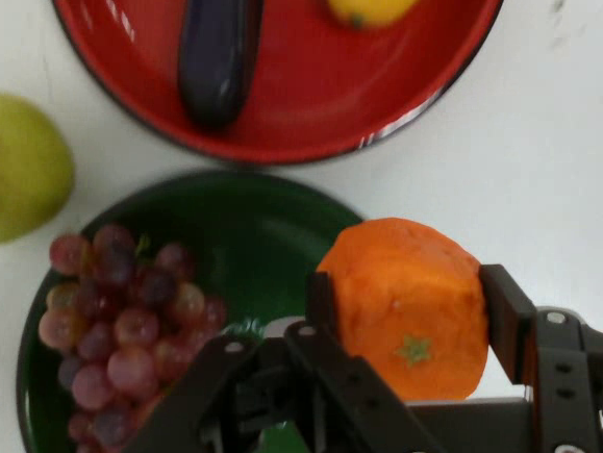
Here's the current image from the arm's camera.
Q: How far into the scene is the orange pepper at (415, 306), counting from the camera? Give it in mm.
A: 173 millimetres
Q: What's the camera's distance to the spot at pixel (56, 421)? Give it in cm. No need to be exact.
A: 33 centimetres
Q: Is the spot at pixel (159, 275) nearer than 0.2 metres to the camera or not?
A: No
